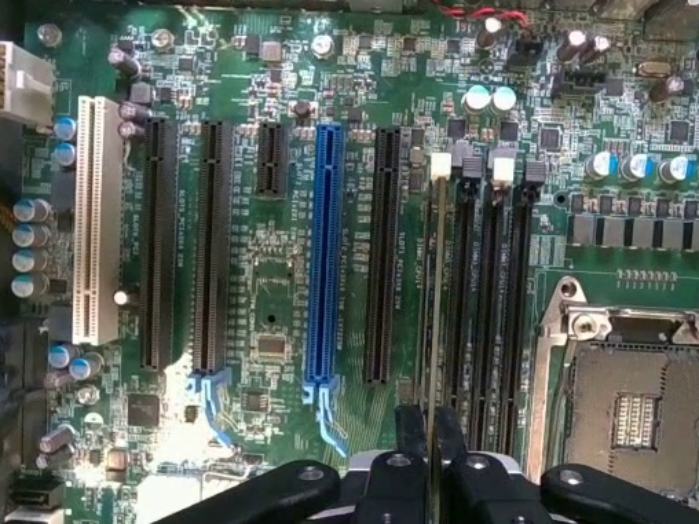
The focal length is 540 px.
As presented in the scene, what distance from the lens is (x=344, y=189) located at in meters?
0.195

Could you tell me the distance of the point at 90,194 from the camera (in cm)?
18.9

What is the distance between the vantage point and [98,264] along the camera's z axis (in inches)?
7.37

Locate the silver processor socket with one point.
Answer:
(636, 405)

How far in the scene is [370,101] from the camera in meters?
0.194

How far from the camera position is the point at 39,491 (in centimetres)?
20.0

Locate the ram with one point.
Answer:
[434,308]

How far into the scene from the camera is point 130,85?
0.199 metres

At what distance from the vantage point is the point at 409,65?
0.630 ft

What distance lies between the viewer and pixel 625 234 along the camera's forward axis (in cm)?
18.4

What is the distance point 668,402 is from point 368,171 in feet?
0.447

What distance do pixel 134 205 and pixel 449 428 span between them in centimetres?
13.6

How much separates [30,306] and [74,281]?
0.100 ft

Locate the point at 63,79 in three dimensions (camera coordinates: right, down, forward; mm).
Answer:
(-103, -66, 201)

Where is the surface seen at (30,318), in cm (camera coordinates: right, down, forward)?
(-11.5, 2.1, 20.1)

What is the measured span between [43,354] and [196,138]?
9.6cm
